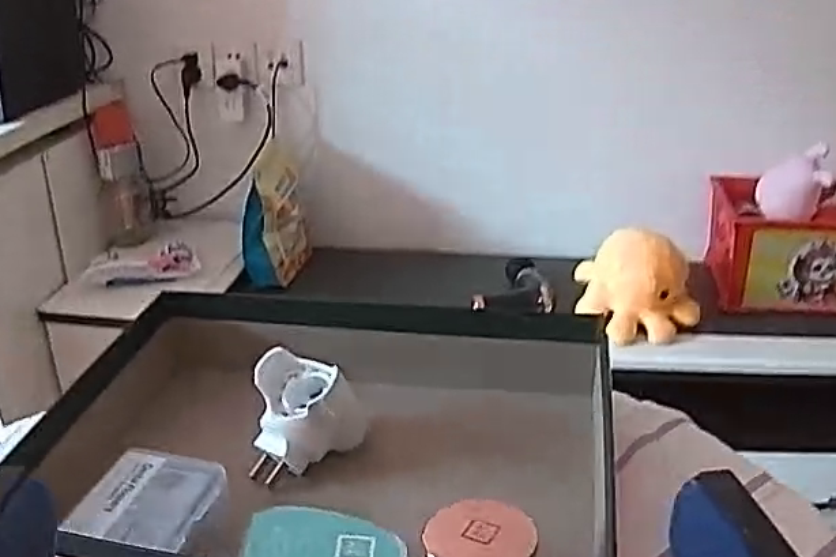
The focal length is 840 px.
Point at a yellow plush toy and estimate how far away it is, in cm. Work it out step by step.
Pixel: (631, 282)
Opposite edges: (635, 226), (639, 342)
Span in the image = √((639 - 635)² + (342 - 226)²) = 116 px
True span ≈ 16.9 cm
Depth = focal length × true span / span in the image = 840 × 16.9 / 116 = 122.4 cm
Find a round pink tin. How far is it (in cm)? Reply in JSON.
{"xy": [479, 533], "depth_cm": 30.9}
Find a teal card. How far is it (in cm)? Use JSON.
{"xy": [324, 541], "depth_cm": 33.5}
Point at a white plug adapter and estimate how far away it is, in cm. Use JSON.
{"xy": [307, 411], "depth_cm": 41.6}
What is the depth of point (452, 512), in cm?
32.4
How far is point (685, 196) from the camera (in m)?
1.387
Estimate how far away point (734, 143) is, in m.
1.335
